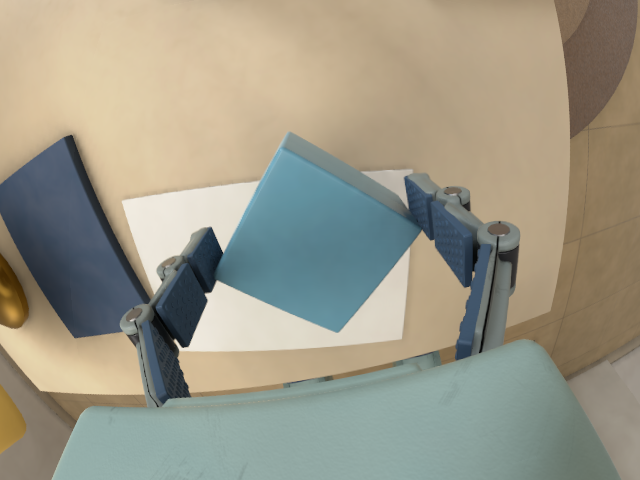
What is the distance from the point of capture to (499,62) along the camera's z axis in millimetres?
241

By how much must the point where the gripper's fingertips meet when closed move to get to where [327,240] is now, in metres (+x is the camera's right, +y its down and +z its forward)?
(0.009, 0.007, -0.016)

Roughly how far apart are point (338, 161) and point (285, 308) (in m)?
0.087

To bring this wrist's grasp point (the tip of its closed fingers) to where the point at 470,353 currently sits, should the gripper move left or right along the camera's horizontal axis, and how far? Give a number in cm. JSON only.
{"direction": "right", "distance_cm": 4.1}

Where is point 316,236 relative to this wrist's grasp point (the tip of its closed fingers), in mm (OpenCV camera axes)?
(4, 5, -17)

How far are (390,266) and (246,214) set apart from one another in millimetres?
77

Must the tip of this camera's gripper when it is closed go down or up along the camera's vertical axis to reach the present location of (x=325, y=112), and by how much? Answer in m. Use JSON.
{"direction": "up", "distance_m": 0.105}

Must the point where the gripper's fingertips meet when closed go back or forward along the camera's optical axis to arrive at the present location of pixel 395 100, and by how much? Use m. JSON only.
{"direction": "forward", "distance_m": 0.091}

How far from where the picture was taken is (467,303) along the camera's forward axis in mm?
78

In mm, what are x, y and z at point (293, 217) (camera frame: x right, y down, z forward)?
(-12, -10, 148)

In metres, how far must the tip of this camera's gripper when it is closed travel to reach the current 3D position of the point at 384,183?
0.148

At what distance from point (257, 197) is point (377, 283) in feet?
0.251

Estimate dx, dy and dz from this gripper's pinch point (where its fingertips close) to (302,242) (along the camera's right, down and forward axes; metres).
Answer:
(-0.003, 0.008, -0.016)

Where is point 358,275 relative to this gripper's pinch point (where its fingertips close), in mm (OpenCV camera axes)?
(25, 25, -6)

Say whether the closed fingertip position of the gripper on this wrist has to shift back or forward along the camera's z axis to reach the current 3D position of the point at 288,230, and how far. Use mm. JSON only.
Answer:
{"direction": "back", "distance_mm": 19}

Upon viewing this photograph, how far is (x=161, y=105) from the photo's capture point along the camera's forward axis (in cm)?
25.4

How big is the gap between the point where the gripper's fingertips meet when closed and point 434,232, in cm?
6.5

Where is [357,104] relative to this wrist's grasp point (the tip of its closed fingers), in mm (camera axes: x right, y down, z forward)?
(38, -113, 92)

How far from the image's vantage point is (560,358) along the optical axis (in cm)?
167.5

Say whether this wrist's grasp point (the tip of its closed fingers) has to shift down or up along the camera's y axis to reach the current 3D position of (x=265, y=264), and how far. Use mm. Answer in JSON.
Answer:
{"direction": "down", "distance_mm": 19}
